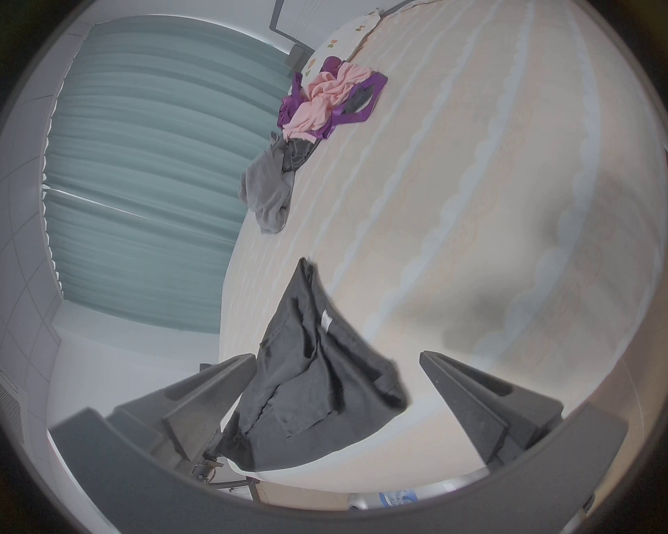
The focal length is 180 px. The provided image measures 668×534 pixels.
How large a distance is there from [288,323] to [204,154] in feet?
5.300

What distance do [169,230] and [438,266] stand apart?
202.3 centimetres

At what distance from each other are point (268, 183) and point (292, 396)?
445mm

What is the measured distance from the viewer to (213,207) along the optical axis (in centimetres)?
138.3

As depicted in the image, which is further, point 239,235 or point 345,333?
point 239,235

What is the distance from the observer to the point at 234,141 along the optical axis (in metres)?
1.139

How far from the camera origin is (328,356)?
0.175m

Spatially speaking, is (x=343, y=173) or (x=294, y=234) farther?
(x=294, y=234)

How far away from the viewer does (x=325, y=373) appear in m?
0.170

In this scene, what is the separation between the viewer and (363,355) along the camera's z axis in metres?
0.146

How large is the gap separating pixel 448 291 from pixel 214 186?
5.761 feet

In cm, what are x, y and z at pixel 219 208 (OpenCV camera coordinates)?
(-103.3, -53.4, 141.3)

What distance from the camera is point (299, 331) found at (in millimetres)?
221

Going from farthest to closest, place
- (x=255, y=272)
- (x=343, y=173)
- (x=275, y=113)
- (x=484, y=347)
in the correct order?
(x=275, y=113)
(x=255, y=272)
(x=343, y=173)
(x=484, y=347)

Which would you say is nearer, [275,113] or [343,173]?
[343,173]

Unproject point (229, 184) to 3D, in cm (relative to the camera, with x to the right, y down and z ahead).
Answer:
(-89.3, -71.4, 133.0)

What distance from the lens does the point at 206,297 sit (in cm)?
190.7

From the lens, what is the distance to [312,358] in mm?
190

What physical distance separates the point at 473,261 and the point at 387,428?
0.141 meters

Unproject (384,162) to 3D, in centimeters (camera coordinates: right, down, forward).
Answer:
(5.9, -12.1, 18.5)

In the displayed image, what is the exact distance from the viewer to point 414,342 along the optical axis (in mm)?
119

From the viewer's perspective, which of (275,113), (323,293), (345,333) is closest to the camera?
(345,333)

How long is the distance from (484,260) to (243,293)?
690 mm
